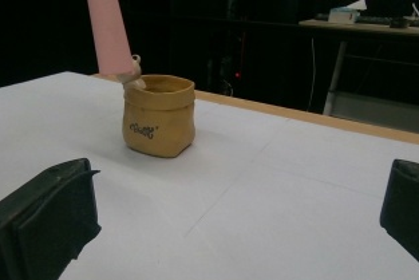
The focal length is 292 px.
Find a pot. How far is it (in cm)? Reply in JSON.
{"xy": [158, 115], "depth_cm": 30.2}
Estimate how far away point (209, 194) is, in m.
0.271
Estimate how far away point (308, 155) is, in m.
0.342
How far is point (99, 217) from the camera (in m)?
0.242
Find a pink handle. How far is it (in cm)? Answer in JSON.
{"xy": [110, 37], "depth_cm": 24.4}
